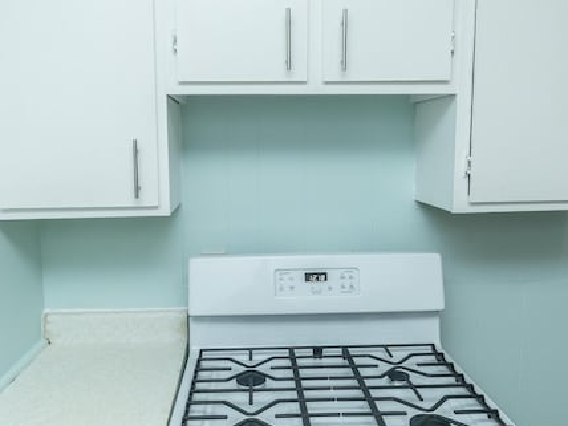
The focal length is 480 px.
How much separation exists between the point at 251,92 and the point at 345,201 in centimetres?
56

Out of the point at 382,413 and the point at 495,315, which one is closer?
the point at 382,413

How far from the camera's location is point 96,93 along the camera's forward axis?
119 centimetres

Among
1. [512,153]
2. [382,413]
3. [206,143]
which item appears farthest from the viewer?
[206,143]

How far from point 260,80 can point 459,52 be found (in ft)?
1.71

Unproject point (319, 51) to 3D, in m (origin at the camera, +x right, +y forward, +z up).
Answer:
(0.09, 1.23, 0.42)

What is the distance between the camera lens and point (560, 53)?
128 centimetres

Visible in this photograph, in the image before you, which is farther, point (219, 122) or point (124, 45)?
point (219, 122)

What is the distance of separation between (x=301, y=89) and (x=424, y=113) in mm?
485

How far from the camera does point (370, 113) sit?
159cm

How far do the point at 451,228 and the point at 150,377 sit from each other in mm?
1079

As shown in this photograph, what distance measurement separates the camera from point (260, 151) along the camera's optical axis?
61.9 inches

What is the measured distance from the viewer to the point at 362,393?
120 centimetres

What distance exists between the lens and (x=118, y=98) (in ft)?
3.93

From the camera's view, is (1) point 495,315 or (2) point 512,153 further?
(1) point 495,315

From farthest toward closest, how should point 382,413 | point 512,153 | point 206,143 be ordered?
1. point 206,143
2. point 512,153
3. point 382,413

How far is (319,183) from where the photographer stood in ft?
5.28

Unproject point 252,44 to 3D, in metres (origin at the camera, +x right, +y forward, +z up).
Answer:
(-0.08, 1.20, 0.43)

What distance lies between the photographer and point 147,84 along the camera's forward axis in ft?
3.94

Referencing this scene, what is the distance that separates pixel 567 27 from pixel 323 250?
924 millimetres

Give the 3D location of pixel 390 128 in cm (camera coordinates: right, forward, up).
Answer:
(35, 161, 28)

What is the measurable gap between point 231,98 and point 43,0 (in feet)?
1.98

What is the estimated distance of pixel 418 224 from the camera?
5.46 ft
